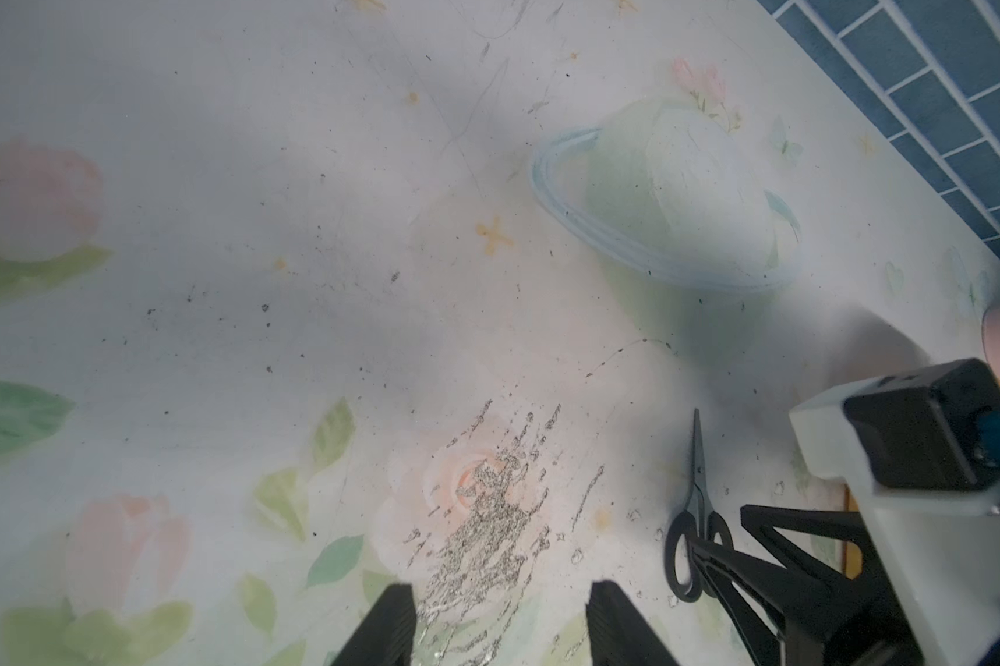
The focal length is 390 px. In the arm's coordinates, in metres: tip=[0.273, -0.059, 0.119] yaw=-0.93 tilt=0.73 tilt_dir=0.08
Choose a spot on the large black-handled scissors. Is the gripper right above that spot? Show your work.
Large black-handled scissors: at (697, 524)
Spot straight below the gripper: (407, 501)
Error right in the picture ~ 0.196 m
Error up in the picture ~ -0.030 m
Picture right, in the arm's axes = (cos(yaw), sin(yaw)) = (cos(-0.93), sin(-0.93)) = (0.598, -0.802)
Picture up, in the arm's axes = (-sin(yaw), cos(yaw)) = (0.802, 0.598)
Move = error right * picture right + error up * picture up = 0.196 * (0.598, -0.802) + (-0.030) * (0.802, 0.598) = (0.093, -0.175) m
Goal = tip + move = (0.273, -0.059) + (0.093, -0.175) = (0.366, -0.234) m
Distance to move = sqrt(0.093**2 + (-0.175)**2) = 0.198 m
Lined up (within 0.02 m)? 0.198 >= 0.02, so no
